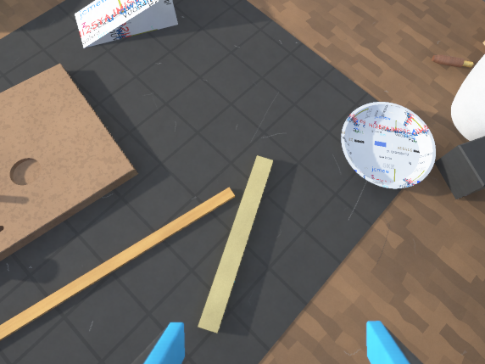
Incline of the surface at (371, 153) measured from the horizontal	0°
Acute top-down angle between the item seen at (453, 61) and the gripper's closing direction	9°
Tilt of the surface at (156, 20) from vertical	0°
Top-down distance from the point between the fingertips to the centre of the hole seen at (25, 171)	8.6in
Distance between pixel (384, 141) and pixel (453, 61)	4.7in
